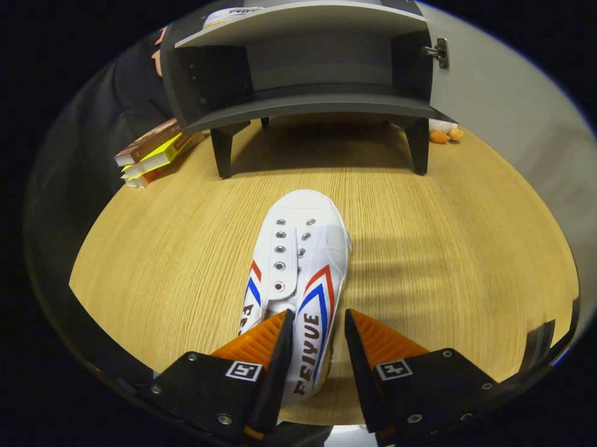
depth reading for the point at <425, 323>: 12.5cm.
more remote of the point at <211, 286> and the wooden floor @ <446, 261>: The point at <211, 286>.
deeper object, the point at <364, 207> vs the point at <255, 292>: The point at <364, 207>.
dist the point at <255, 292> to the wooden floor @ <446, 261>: 17.3cm.
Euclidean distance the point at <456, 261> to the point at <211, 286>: 24.5cm.
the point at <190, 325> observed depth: 15.9cm.
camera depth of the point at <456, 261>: 15.2cm.
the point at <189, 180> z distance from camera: 31.9cm.
